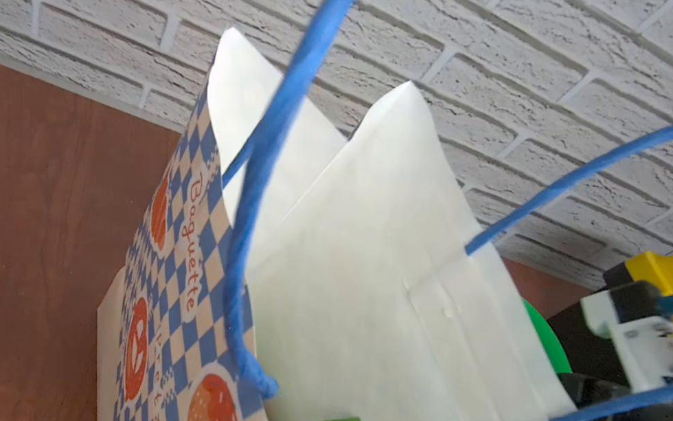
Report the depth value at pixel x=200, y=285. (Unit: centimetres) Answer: Roughly 15.7 centimetres
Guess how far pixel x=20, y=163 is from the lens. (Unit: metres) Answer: Roughly 0.405 metres
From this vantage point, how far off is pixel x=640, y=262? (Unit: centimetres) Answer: Roughly 69.2 centimetres
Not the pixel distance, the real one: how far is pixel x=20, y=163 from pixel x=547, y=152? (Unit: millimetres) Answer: Roughly 673 millimetres
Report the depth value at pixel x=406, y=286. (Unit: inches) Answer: Roughly 9.9 inches
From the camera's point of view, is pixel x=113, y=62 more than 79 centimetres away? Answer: No
